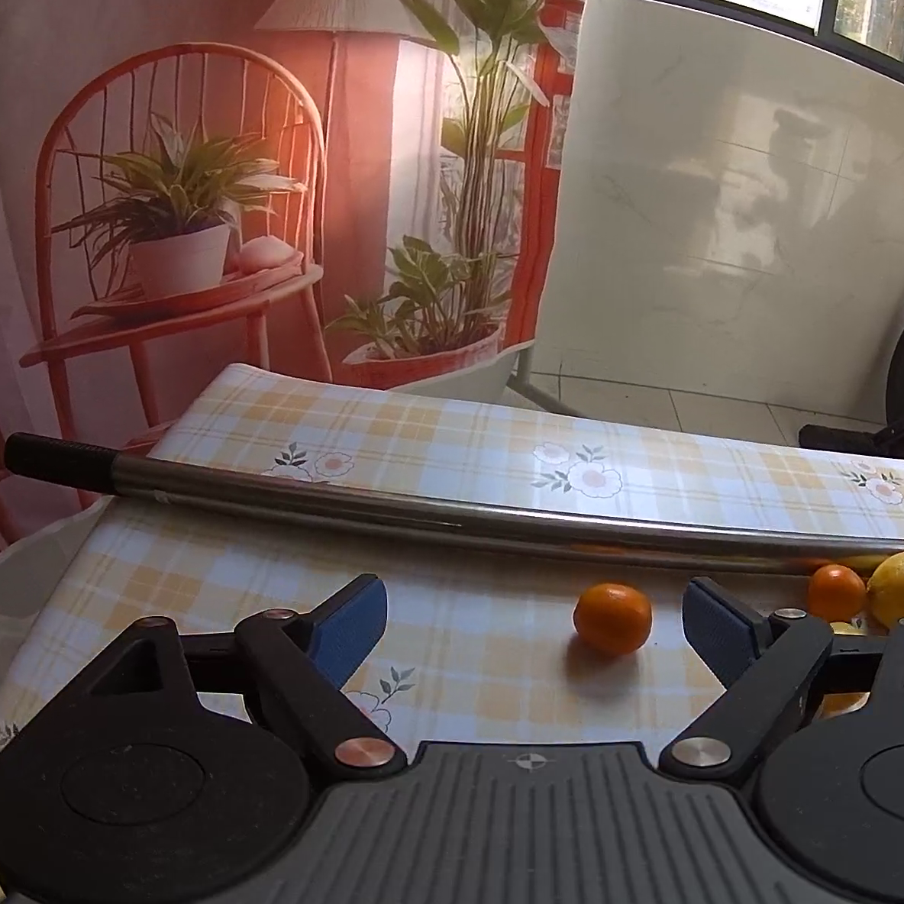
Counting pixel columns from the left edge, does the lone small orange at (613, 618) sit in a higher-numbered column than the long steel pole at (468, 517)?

Yes.

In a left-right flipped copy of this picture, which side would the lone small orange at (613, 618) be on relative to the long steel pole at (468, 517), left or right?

Left.

